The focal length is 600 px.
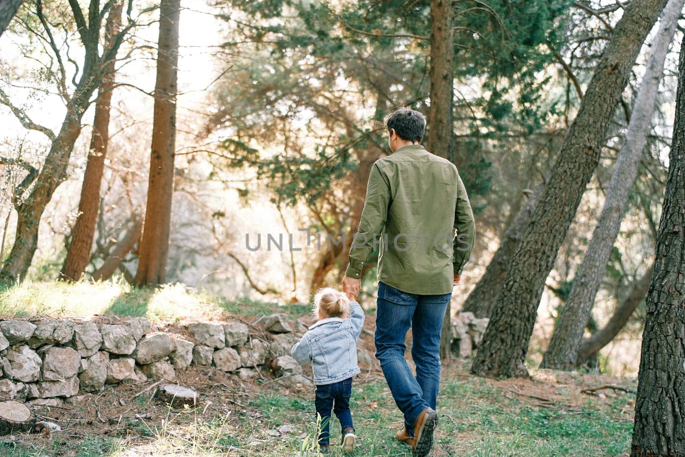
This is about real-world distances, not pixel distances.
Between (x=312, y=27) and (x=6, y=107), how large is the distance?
4517 mm

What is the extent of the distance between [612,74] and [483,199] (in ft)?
21.8

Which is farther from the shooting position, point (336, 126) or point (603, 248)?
point (336, 126)

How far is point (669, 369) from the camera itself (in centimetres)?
350

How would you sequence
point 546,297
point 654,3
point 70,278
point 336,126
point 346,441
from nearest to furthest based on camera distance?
1. point 346,441
2. point 654,3
3. point 70,278
4. point 336,126
5. point 546,297

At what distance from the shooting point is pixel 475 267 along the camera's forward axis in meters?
17.0

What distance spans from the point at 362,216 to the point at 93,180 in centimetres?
708

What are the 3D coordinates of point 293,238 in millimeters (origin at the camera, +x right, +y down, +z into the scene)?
(-1416, 293, 17535)

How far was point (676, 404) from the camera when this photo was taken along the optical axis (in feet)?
11.4

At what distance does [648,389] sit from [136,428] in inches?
124

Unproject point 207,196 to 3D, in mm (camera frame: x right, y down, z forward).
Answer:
(-3618, -856, 16295)

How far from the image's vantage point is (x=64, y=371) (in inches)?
165

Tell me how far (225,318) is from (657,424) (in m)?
3.87

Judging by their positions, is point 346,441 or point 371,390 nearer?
point 346,441

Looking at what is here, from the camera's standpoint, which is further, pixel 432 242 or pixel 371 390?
pixel 371 390

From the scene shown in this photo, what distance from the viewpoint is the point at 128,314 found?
5.18 m

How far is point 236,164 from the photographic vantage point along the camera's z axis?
38.3 ft

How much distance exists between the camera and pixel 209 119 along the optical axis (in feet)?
41.4

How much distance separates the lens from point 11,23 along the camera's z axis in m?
7.32

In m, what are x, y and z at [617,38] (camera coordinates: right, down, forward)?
(2.97, -2.05, 6.49)

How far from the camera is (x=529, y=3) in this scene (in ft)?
27.0

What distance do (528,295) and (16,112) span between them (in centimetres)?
570

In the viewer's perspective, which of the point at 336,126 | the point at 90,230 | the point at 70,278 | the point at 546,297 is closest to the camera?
the point at 70,278
